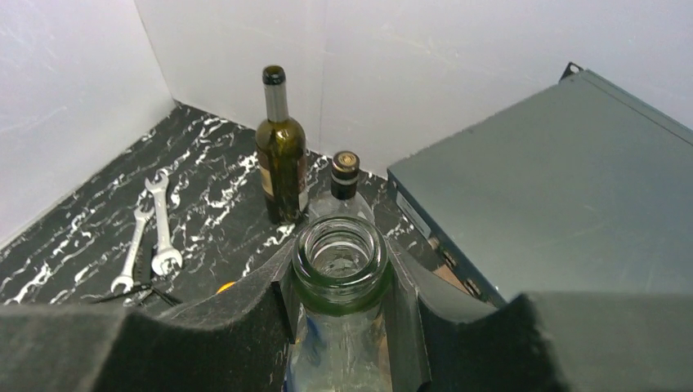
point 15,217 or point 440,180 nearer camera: Point 440,180.
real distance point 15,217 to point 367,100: 65.1 cm.
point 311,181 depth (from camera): 71.2 cm.
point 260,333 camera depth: 7.2 cm.
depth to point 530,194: 31.0 cm.
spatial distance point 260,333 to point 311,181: 64.6 cm.
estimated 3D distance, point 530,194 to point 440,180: 7.9 cm.
